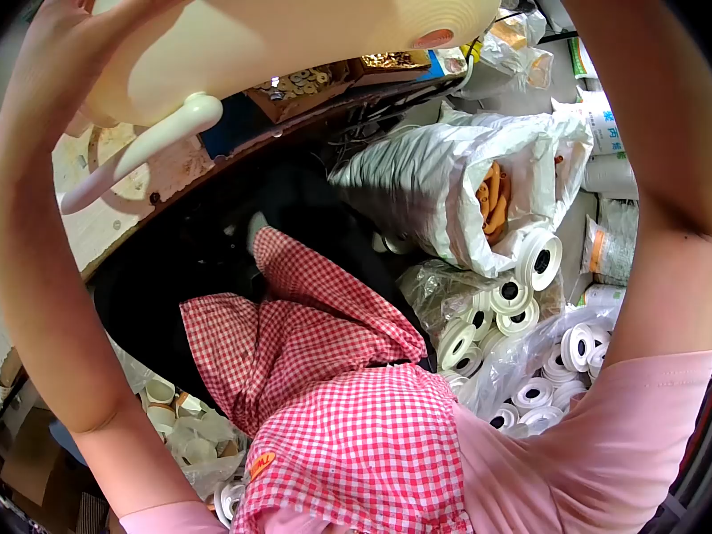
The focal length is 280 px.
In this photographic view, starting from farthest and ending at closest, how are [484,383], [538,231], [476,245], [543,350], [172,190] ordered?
[543,350] → [484,383] → [538,231] → [476,245] → [172,190]

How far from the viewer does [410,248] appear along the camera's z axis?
3.640 feet

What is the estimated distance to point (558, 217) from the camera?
711mm

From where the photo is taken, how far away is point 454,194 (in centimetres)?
53.3

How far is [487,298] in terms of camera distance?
787 millimetres

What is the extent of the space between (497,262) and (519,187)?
0.257 metres

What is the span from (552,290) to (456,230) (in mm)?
590

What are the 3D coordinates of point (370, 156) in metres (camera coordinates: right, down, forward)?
(0.049, -0.352, 0.819)

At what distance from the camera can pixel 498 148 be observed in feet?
1.505

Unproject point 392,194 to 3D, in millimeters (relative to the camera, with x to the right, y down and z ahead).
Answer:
(98, -196, 716)

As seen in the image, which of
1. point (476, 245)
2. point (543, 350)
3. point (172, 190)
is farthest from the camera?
point (543, 350)

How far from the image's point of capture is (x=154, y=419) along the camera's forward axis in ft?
2.141

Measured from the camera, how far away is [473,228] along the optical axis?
20.78 inches

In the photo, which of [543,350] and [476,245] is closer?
[476,245]

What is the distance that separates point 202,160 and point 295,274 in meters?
0.224

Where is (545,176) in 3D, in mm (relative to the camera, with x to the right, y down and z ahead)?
(478, -231, 542)

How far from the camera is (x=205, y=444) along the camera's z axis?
0.635 metres

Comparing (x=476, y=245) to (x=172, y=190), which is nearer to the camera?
(x=172, y=190)

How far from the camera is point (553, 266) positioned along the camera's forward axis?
26.04 inches

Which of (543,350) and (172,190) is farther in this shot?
(543,350)

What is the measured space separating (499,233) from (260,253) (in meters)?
0.686

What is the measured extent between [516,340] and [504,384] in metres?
0.162

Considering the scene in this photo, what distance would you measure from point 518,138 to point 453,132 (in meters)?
0.166
